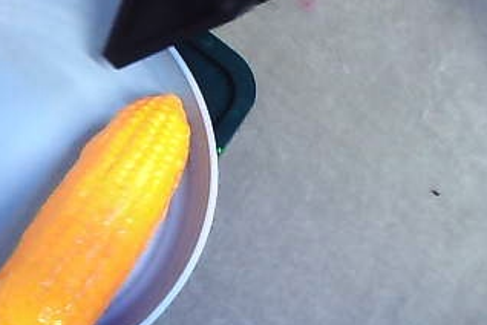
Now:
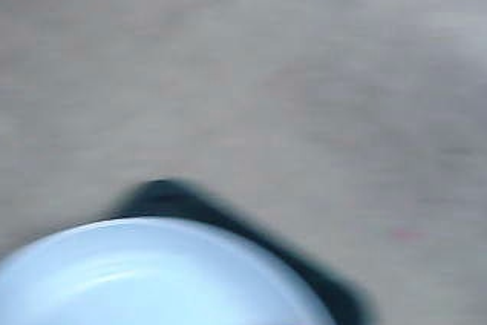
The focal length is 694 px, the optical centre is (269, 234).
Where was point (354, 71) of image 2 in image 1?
out of view
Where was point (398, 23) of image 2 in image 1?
out of view
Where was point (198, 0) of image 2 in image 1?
out of view
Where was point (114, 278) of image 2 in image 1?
out of view
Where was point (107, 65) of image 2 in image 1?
out of view
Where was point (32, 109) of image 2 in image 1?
out of view
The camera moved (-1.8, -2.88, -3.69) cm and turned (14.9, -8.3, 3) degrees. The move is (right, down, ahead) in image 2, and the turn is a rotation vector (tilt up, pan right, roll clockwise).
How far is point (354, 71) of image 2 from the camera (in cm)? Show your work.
Match in image 1: out of view, so can't triangulate
Depth by eye ≈ 53.8 cm
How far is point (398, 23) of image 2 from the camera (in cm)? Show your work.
Match in image 1: out of view, so can't triangulate
Depth by eye ≈ 57.5 cm
